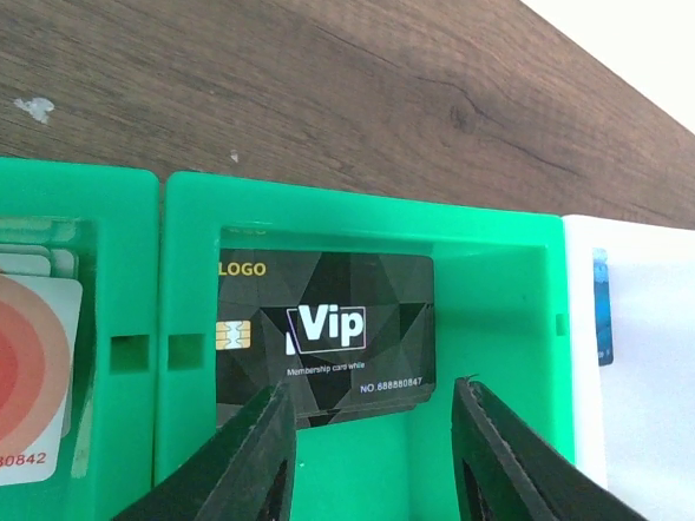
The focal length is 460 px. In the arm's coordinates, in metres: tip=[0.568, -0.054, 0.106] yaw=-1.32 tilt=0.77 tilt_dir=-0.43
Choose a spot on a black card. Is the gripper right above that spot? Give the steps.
Black card: pixel (336, 323)
Where the gripper would land: (273, 373)
Offset right in the image ≈ 0.023 m
Offset up in the image ≈ 0.016 m
Image right, in the arm's axes = (cos(yaw), sin(yaw)) = (cos(-1.32), sin(-1.32)) = (0.248, -0.969)
Image up, in the arm's axes = (-sin(yaw), cos(yaw)) = (0.969, 0.248)
Move = offset right * image right + offset up * image up = 0.023 * (0.248, -0.969) + 0.016 * (0.969, 0.248) = (0.021, -0.018) m
Target = tip + move = (0.568, -0.054) + (0.021, -0.018) = (0.589, -0.072) m
Length of the move = sqrt(0.021^2 + (-0.018)^2) = 0.028 m
Lined up (within 0.02 m)? 0.028 >= 0.02, so no
